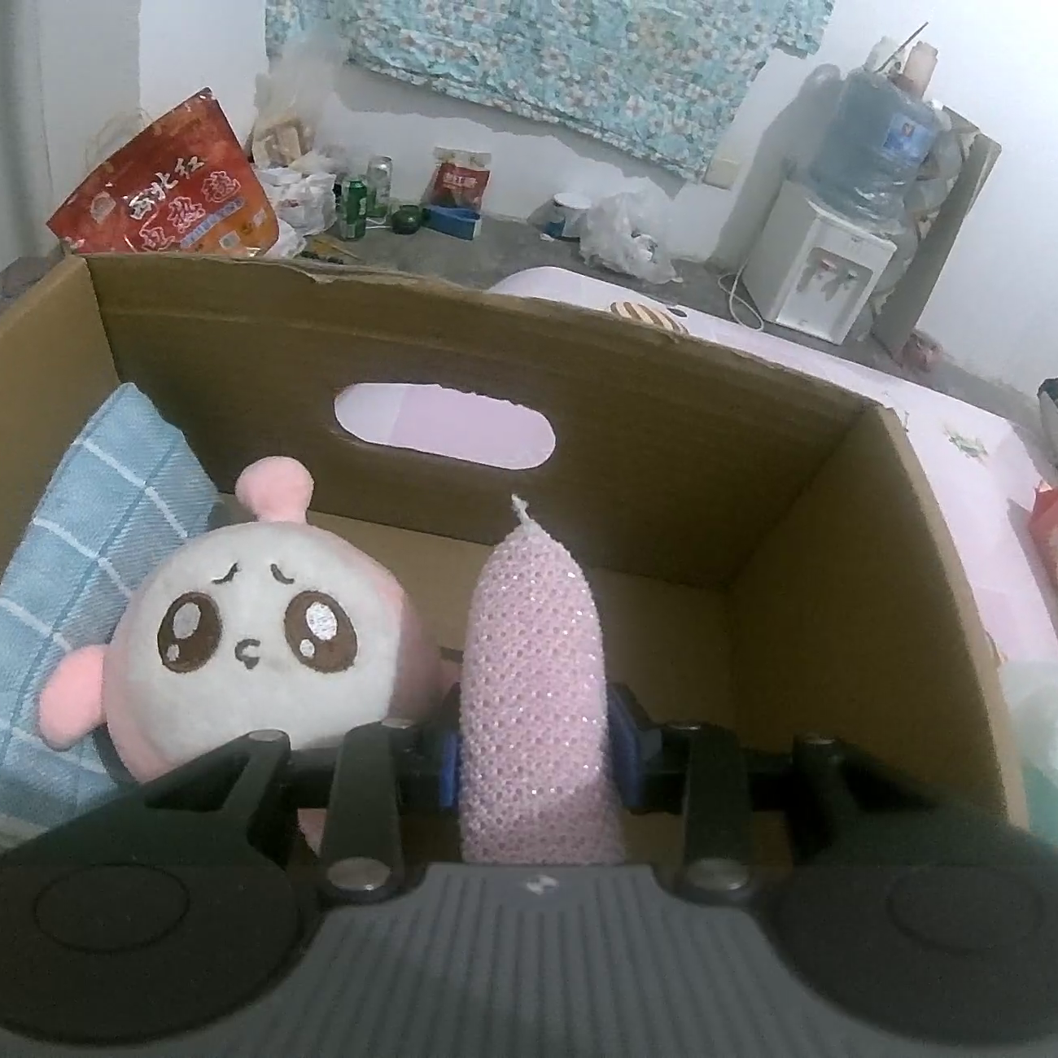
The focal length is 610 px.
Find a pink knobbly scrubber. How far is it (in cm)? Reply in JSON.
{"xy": [539, 798], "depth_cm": 10.5}
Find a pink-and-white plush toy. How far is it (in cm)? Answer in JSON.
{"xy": [268, 622], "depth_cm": 13.4}
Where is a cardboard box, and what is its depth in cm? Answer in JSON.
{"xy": [757, 531], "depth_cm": 23.5}
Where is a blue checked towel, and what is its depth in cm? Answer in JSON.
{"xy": [128, 490], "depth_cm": 16.1}
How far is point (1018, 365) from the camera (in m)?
1.572
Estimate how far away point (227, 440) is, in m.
0.211
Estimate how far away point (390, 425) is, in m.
0.285
